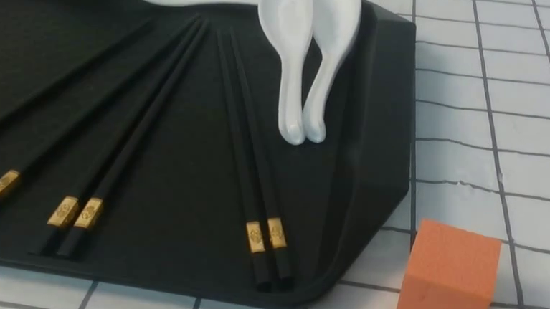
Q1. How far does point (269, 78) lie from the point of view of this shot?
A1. About 17.7 in

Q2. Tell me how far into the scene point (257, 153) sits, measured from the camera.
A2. About 15.0 in

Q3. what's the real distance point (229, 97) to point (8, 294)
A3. About 7.3 in

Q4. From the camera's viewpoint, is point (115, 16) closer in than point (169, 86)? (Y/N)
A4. N

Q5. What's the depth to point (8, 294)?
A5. About 12.0 in

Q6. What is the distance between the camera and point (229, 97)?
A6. About 16.8 in

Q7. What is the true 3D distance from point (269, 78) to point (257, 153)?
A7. About 3.4 in

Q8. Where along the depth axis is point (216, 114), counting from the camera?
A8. About 16.4 in

